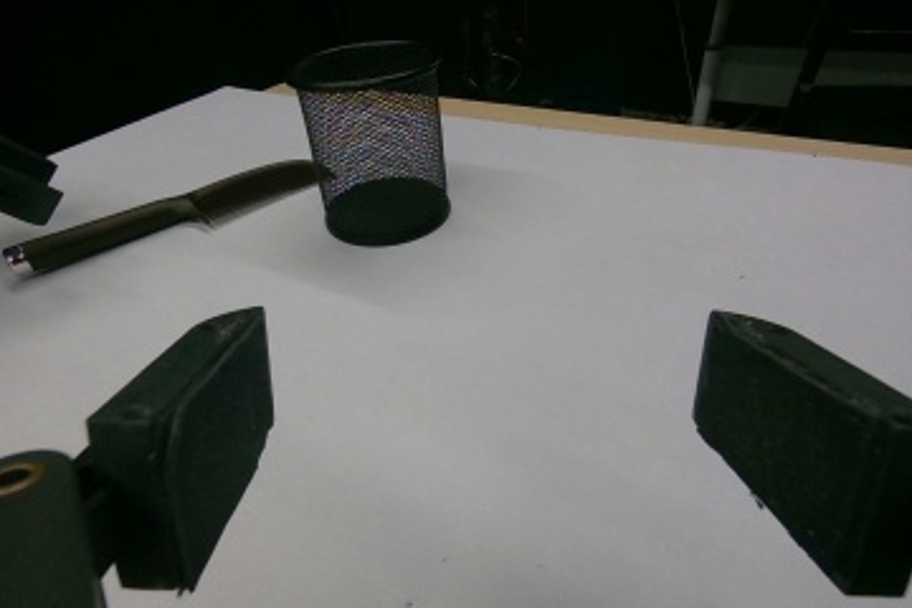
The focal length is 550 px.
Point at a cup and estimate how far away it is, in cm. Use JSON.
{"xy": [366, 84], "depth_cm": 27.6}
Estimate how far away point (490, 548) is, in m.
0.182
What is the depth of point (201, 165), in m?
0.465
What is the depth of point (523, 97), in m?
2.026
